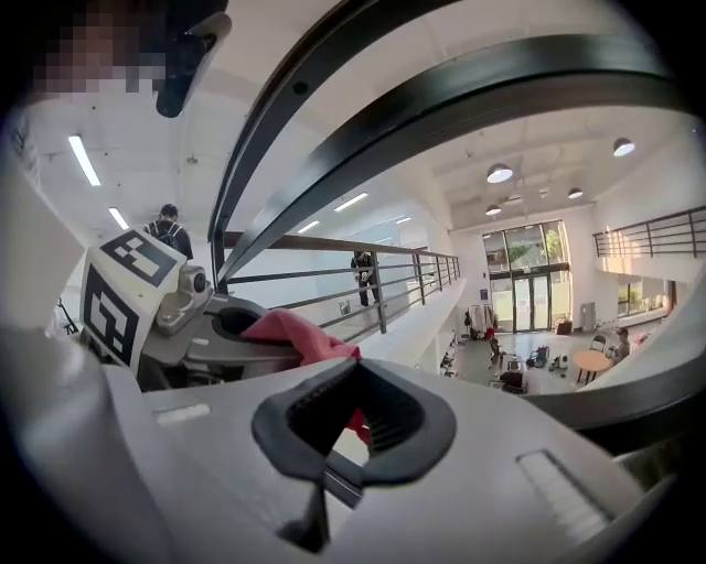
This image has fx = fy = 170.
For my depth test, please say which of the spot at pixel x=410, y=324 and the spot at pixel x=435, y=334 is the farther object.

The spot at pixel x=435, y=334.

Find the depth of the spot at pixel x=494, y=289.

The depth is 5.40 metres.

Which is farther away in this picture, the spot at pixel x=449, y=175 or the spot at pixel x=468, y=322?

The spot at pixel x=468, y=322, it's more distant.

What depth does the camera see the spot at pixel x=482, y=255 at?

5.56 metres.

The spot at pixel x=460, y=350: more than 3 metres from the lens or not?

Yes

